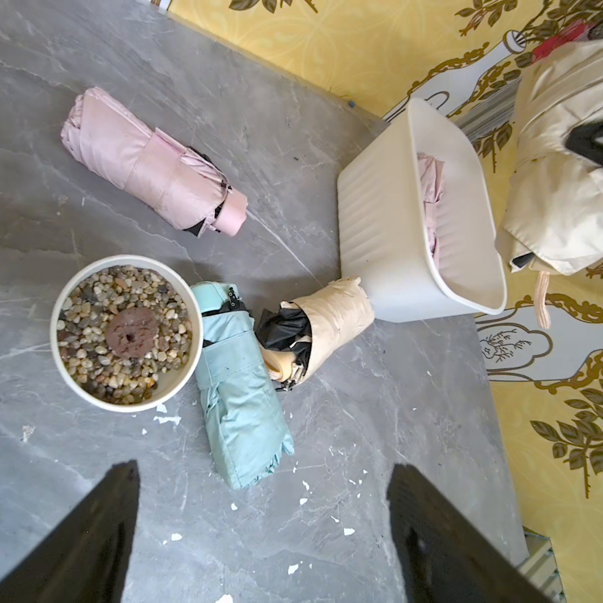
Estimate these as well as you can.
(1) How far would my fingertips travel in a straight line to get to the tied beige umbrella seen at (593,82)? Write numbers in words.
Solution: Fourteen inches
(2) fingertips to the white storage box seen at (412,290) under 10 inches? True or false?
Solution: False
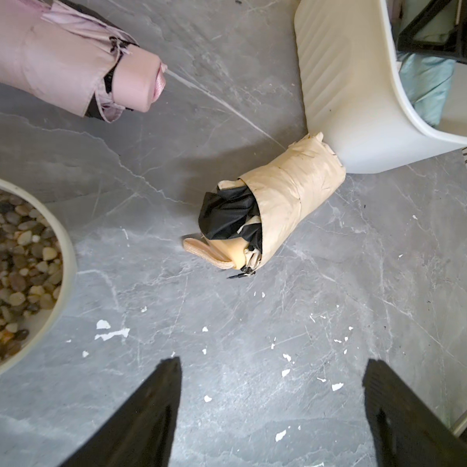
(3) How far would my fingertips travel in a straight line to get to the white storage box seen at (359,109)? Write numbers in words.
Solution: Nine inches
(4) fingertips to the pink umbrella seen at (53,51) under 4 inches? True or false?
Solution: False
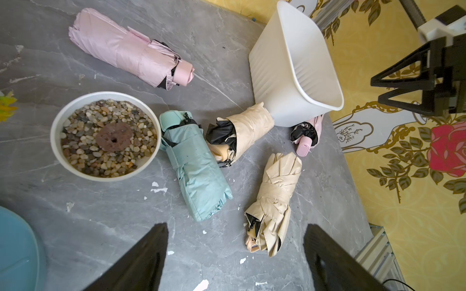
(5) How far would my fingertips travel in a straight line to get to the strapped beige umbrella seen at (267,214)? Write numbers in words.
Solution: Eight inches
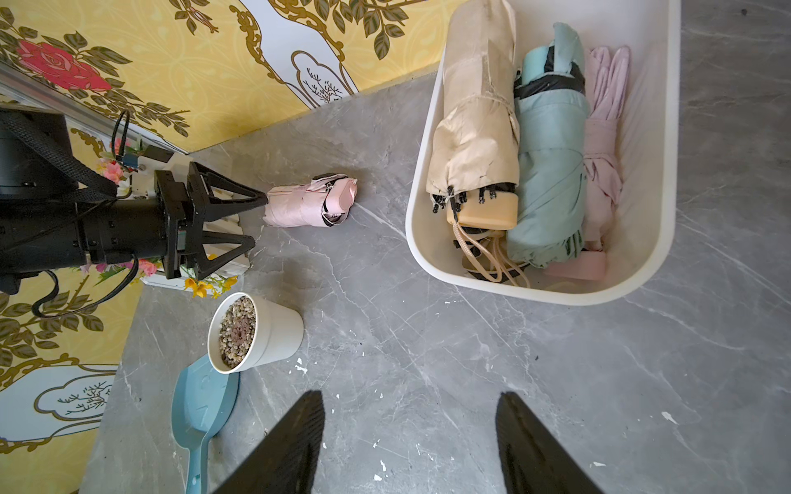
(6) How far would my fingertips travel in a straight line to get to the white storage box seen at (641,24)? Write numbers in words.
Solution: Twelve inches
